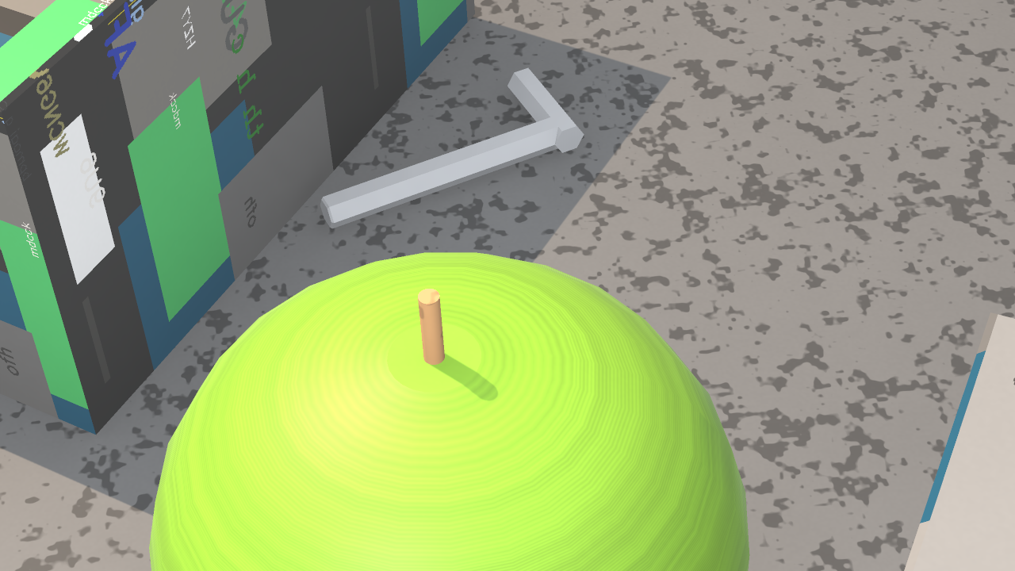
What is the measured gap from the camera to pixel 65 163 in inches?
10.78

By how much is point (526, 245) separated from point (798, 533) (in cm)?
7.8

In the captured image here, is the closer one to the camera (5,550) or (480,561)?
(480,561)

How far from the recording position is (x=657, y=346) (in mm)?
234

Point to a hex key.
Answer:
(464,159)

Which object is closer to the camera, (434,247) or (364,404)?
(364,404)

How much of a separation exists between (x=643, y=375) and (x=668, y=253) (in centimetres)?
11.0

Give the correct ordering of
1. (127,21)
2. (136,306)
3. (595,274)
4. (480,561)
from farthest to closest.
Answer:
1. (595,274)
2. (136,306)
3. (127,21)
4. (480,561)

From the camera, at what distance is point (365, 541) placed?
0.678ft

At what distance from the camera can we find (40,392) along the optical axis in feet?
1.002

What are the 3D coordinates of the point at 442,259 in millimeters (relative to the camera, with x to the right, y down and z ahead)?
(-8, -3, 237)

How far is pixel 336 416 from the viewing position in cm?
21.4

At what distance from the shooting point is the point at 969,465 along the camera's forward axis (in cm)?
17.0

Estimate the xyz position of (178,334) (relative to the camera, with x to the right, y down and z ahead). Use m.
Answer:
(-0.057, 0.008, 0.318)

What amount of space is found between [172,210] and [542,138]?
7.8cm

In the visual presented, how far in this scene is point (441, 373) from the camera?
0.709 feet

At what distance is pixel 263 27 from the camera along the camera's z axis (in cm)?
31.1

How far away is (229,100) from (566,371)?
0.371ft
